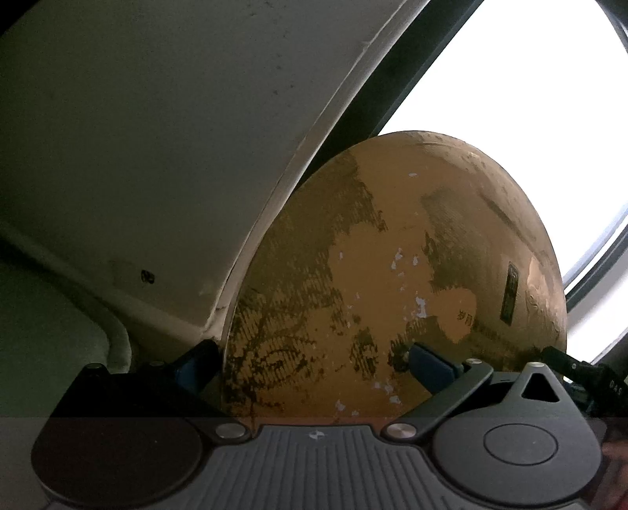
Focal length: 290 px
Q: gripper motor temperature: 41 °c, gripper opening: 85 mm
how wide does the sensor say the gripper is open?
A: 85 mm
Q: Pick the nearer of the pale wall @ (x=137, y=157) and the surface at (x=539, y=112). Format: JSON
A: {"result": "pale wall @ (x=137, y=157)"}
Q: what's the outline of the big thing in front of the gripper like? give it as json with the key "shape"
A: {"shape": "rounded"}
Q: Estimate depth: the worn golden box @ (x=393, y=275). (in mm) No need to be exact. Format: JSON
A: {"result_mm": 155}
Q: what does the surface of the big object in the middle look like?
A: it's worn and blotchy, with dark patches and small pale flecks.
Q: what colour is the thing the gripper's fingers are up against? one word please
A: golden
